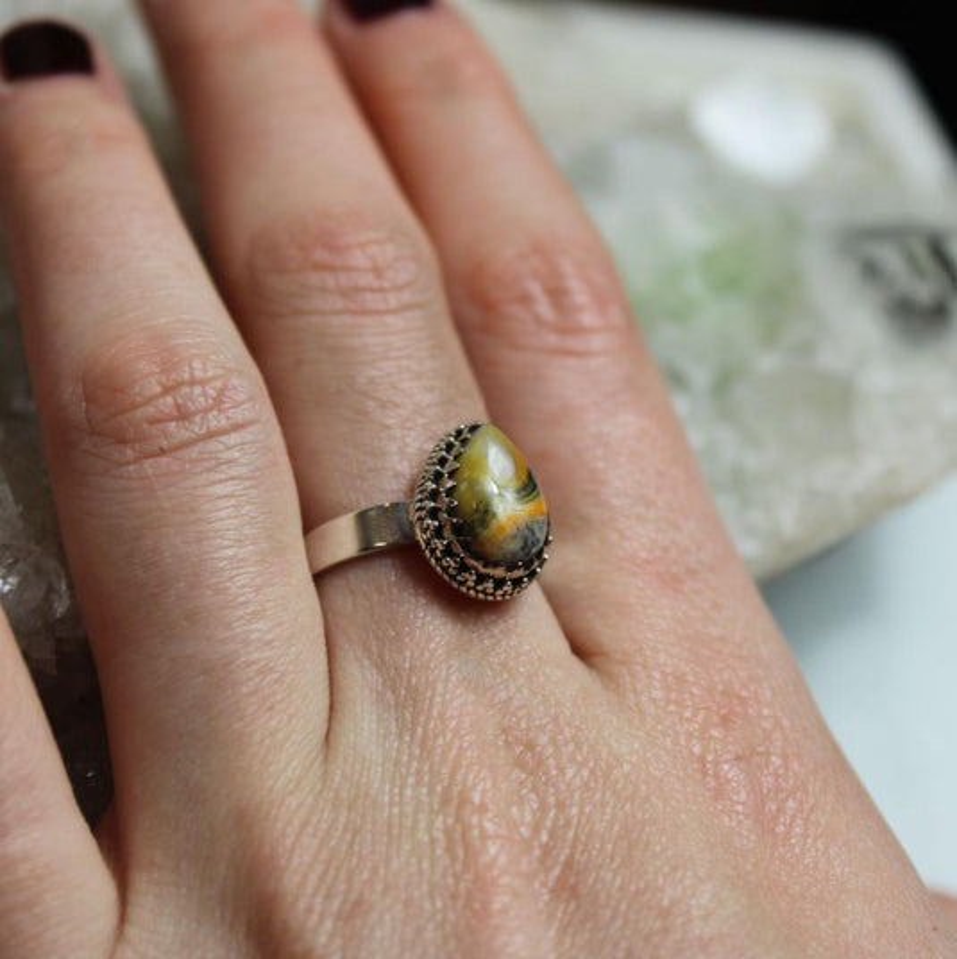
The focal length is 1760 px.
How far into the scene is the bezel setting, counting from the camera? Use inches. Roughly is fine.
6
